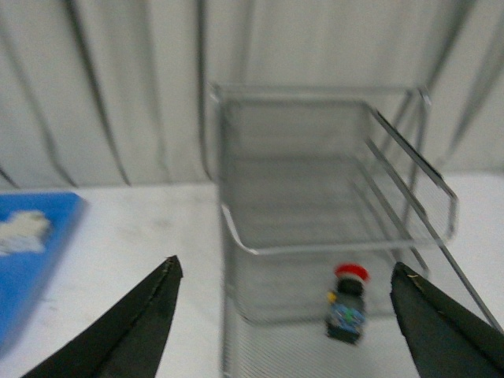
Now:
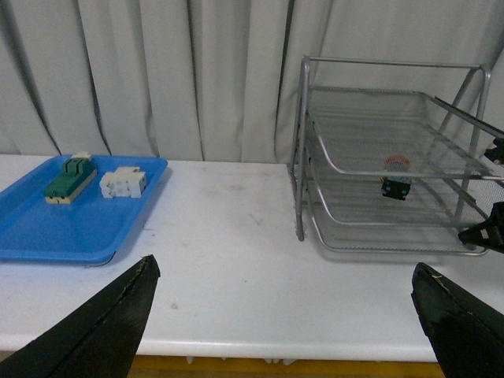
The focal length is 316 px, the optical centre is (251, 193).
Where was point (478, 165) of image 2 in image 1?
[418, 205]
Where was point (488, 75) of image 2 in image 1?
[427, 99]
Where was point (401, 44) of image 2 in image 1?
[337, 51]
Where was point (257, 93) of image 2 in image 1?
[174, 113]
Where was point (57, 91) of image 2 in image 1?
out of view
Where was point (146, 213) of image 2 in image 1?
[48, 272]
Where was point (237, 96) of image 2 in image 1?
[152, 116]
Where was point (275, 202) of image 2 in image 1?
[203, 242]
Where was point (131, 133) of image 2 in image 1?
[30, 164]
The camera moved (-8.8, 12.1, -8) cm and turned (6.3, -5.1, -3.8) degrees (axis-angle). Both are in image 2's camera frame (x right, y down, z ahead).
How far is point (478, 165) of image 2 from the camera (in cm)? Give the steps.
In image 1: (418, 205)
Lens distortion: small
Corrected for the turn = (418, 205) rotated by (-6.3, 5.1, 3.8) degrees = (456, 255)
Disparity in y = 255 - 165 = 90 px
Pixels from centre = 255 - 193 = 62 px
Depth = (focal length * move down - pixels from centre * move ahead) / disparity = (316 * 12.1 - 62 * (-8)) / 90 = (3823.6 - (-496)) / 90 = 4319.6 / 90 = 48.0 cm
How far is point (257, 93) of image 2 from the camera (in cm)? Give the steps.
In image 1: (174, 113)
Lens distortion: small
Corrected for the turn = (174, 113) rotated by (-6.3, 5.1, 3.8) degrees = (209, 146)
Disparity in y = 146 - 93 = 53 px
Pixels from centre = 146 - 193 = -47 px
Depth = (focal length * move down - pixels from centre * move ahead) / disparity = (316 * 12.1 - (-47) * (-8)) / 53 = (3823.6 - 376) / 53 = 3447.6 / 53 = 65.0 cm
